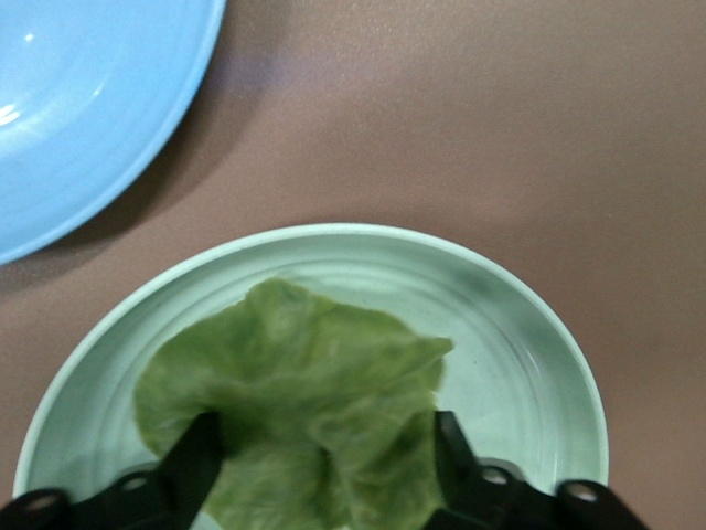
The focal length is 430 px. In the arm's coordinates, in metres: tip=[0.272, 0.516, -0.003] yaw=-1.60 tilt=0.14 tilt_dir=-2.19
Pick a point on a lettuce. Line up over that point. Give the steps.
Lettuce: at (320, 385)
Going straight down, the gripper lands at: (327, 422)
Offset right in the image ≈ -0.003 m
Offset up in the image ≈ 0.028 m
Image right, in the arm's axes = (cos(yaw), sin(yaw)) = (cos(-1.60), sin(-1.60)) = (-0.029, -1.000)
Image up, in the arm's axes = (-sin(yaw), cos(yaw)) = (1.000, -0.029)
Move = offset right * image right + offset up * image up = -0.003 * (-0.029, -1.000) + 0.028 * (1.000, -0.029) = (0.028, 0.002) m
Target = tip + move = (0.272, 0.516) + (0.028, 0.002) = (0.300, 0.518) m
Distance to move = sqrt(0.028^2 + 0.002^2) = 0.028 m
Lined up before the move (within 0.02 m)? 0.028 >= 0.02, so no
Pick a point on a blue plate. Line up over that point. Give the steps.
Blue plate: at (102, 76)
Going straight down, the gripper lands at: (327, 422)
Offset right in the image ≈ -0.065 m
Offset up in the image ≈ 0.122 m
Image right, in the arm's axes = (cos(yaw), sin(yaw)) = (cos(-1.60), sin(-1.60)) = (-0.029, -1.000)
Image up, in the arm's axes = (-sin(yaw), cos(yaw)) = (1.000, -0.029)
Move = offset right * image right + offset up * image up = -0.065 * (-0.029, -1.000) + 0.122 * (1.000, -0.029) = (0.124, 0.061) m
Target = tip + move = (0.272, 0.516) + (0.124, 0.061) = (0.396, 0.577) m
Distance to move = sqrt(0.124^2 + 0.061^2) = 0.138 m
Lined up before the move (within 0.02 m)? 0.138 >= 0.02, so no
